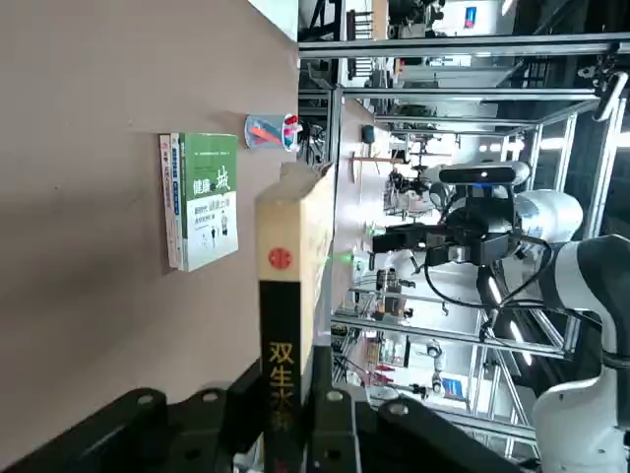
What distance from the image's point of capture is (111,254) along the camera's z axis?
54.8 centimetres

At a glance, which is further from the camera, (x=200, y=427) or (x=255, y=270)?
(x=255, y=270)

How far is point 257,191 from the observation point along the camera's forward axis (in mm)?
1012

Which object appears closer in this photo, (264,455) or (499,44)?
(264,455)

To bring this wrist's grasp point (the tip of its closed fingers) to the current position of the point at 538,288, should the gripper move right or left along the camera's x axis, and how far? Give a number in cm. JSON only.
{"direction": "right", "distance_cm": 29.1}

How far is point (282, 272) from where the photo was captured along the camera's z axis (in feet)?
0.299

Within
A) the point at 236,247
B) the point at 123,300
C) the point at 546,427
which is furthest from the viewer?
the point at 236,247

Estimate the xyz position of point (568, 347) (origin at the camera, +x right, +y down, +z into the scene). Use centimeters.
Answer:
(116.2, 48.6, 174.6)

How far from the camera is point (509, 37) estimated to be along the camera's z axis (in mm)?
999

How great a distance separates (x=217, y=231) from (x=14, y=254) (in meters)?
0.357

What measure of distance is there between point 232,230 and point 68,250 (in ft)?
1.153

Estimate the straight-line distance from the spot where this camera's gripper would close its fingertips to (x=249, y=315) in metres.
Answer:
0.917

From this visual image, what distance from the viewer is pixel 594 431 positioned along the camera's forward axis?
0.448 metres

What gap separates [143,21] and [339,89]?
1346 millimetres

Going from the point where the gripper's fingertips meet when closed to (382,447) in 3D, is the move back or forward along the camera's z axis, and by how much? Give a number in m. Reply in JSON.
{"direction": "back", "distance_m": 0.056}

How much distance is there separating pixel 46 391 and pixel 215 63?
625 mm

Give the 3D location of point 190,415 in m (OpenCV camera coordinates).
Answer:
(-0.034, 0.046, 0.101)

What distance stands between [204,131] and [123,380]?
467 millimetres

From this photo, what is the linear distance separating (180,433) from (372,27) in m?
2.136

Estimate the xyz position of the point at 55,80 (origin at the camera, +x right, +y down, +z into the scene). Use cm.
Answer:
(-30.3, -18.7, 43.8)

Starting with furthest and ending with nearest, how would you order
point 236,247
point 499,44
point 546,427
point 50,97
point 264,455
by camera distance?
point 499,44
point 236,247
point 546,427
point 50,97
point 264,455

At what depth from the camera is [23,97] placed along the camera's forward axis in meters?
0.406

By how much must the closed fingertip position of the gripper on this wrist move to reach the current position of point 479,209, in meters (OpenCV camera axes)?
(0.218, -0.093, 0.334)

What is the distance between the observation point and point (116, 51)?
51.8 cm

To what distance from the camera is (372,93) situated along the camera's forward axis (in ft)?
5.889

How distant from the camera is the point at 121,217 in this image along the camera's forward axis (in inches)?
21.97
